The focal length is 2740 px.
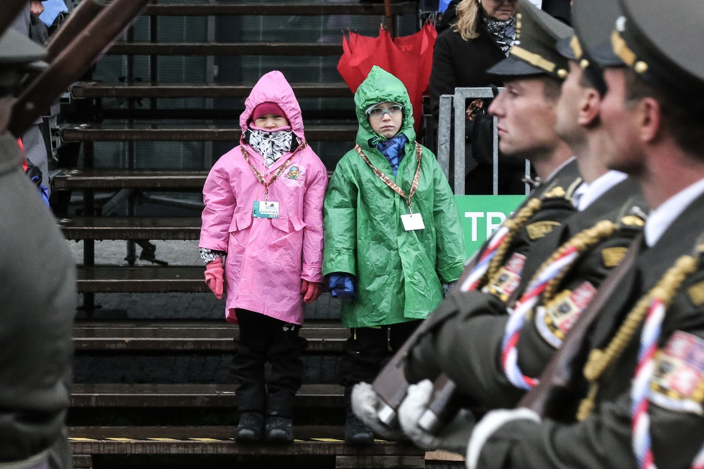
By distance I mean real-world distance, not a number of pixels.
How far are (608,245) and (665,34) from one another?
39.5 inches

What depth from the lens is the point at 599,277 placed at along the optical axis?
19.1 ft

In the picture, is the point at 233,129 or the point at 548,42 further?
the point at 233,129

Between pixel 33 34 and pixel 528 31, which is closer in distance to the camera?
pixel 528 31

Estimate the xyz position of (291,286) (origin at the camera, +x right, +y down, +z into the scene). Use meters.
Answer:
(-0.30, 0.26, 13.84)

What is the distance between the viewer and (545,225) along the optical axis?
6.97m

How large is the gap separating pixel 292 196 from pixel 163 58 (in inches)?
402

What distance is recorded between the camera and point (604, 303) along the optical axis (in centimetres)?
520

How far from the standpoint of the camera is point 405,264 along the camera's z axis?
13.7 metres

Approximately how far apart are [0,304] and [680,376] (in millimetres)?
1912

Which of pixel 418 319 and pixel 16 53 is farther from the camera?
pixel 418 319

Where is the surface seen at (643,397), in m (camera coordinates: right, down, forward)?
(0.50, 0.28, 4.71)

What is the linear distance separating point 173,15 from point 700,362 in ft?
52.0

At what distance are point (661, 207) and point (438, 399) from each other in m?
1.61

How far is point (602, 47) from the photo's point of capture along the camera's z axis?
218 inches

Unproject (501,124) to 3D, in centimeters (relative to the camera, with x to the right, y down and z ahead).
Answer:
(43, -32, 788)

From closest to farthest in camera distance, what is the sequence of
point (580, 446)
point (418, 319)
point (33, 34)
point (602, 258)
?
point (580, 446), point (602, 258), point (418, 319), point (33, 34)

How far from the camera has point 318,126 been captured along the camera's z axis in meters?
19.2

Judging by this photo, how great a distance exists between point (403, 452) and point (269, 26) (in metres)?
10.3

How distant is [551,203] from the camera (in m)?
7.13

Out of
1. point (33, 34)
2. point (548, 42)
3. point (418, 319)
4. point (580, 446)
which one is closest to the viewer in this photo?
point (580, 446)

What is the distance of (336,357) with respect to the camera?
18.1 metres

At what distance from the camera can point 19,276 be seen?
6103mm
